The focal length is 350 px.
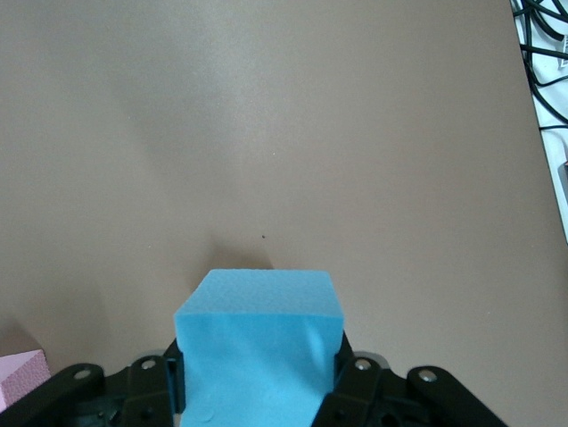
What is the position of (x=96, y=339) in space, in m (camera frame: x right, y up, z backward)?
(-0.189, -0.128, -0.346)

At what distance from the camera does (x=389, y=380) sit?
0.366 ft

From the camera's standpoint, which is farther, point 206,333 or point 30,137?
point 30,137

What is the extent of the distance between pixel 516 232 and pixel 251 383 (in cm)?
39.3

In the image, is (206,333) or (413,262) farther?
(413,262)

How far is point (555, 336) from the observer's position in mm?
412

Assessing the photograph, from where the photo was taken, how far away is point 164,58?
1.077ft

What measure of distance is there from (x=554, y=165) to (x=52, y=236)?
54.7cm

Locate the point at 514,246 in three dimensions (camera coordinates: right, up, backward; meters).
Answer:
(0.267, -0.039, -0.394)

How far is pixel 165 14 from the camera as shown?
1.065 ft

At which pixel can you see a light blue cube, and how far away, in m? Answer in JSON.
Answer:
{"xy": [259, 348], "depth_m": 0.116}

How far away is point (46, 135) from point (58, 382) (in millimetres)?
295

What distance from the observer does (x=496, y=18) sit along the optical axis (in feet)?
1.198

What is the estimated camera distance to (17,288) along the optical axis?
332 millimetres

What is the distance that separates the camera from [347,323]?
377mm

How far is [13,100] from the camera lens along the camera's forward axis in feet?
1.037

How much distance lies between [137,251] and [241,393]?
0.262 meters
